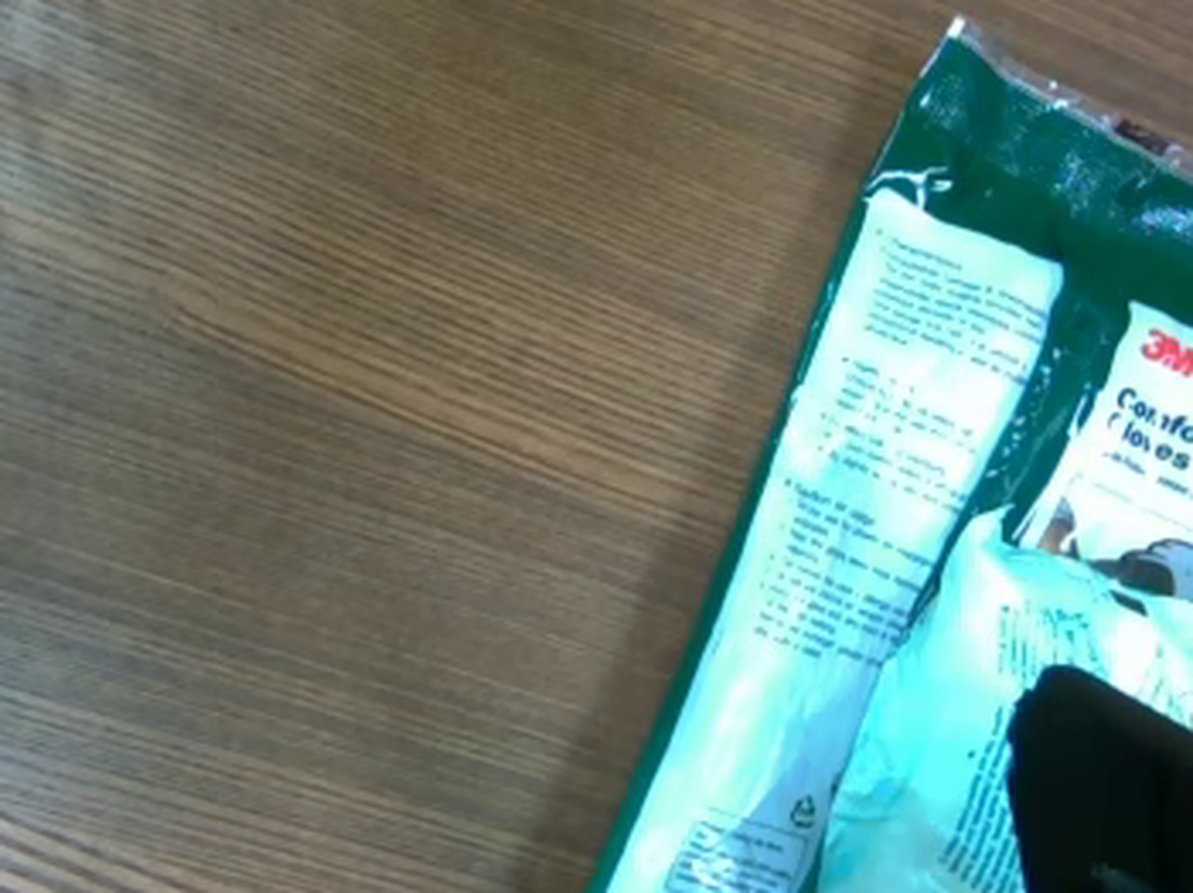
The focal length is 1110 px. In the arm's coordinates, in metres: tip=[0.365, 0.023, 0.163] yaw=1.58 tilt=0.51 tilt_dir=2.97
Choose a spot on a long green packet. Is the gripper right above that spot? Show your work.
Long green packet: at (1061, 257)
Spot straight below the gripper: (360, 514)
Error right in the image ≈ 0.177 m
Error up in the image ≈ 0.065 m
Image right, in the arm's axes = (cos(yaw), sin(yaw)) = (cos(1.58), sin(1.58)) = (-0.009, 1.000)
Image up, in the arm's axes = (-sin(yaw), cos(yaw)) = (-1.000, -0.009)
Move = error right · image right + error up · image up = 0.177 · (-0.009, 1.000) + 0.065 · (-1.000, -0.009) = (-0.067, 0.176) m
Goal = tip + move = (0.365, 0.023) + (-0.067, 0.176) = (0.298, 0.199) m
Distance to move = √((-0.067)² + 0.176²) = 0.188 m
Lined up (within 0.02 m)? 0.188 ≥ 0.02, so no
